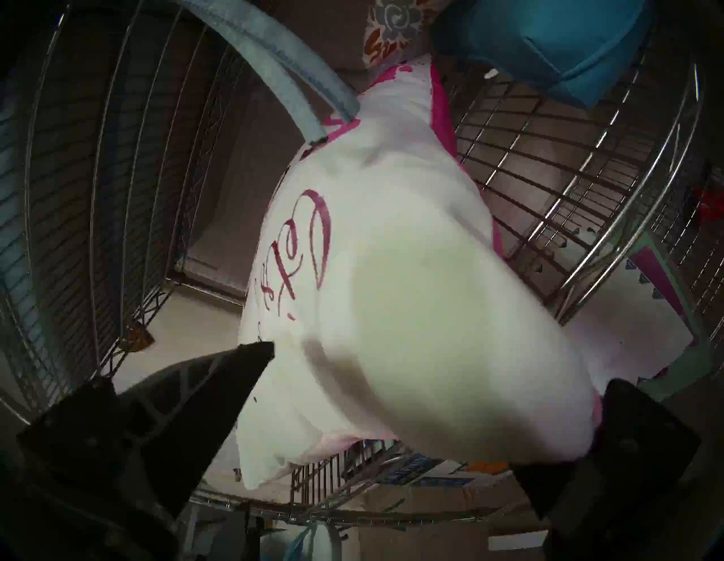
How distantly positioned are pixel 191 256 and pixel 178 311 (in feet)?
0.571

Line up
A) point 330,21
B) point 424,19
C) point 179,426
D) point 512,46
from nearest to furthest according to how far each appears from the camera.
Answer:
1. point 179,426
2. point 512,46
3. point 424,19
4. point 330,21

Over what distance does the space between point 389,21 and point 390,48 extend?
1.38 inches

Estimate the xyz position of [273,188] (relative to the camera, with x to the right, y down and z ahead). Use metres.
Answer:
(-0.213, -0.211, 0.674)

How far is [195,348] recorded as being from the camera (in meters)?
0.836

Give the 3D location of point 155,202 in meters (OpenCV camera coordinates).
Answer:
(-0.314, -0.109, 0.389)

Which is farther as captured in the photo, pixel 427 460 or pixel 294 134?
pixel 294 134

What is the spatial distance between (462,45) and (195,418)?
40.2 centimetres

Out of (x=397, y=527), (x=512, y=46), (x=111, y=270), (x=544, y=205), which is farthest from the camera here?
(x=544, y=205)

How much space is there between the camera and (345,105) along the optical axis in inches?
3.68

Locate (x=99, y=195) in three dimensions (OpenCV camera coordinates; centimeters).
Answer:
(-27.9, -8.3, 24.8)

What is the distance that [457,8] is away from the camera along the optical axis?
241mm

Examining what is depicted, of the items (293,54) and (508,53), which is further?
(508,53)

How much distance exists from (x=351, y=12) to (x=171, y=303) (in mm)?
857

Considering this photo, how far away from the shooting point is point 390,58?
11.65 inches

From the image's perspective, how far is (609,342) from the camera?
36.5 centimetres

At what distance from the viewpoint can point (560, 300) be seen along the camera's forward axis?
0.510 ft

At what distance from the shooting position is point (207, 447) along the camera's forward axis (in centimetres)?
7.2

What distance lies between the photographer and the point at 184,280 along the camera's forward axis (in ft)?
2.023

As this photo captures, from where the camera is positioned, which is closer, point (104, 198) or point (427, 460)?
point (104, 198)

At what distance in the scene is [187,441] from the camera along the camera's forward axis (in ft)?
0.209

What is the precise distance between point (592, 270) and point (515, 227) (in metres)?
0.635

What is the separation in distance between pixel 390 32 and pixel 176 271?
25.07 inches
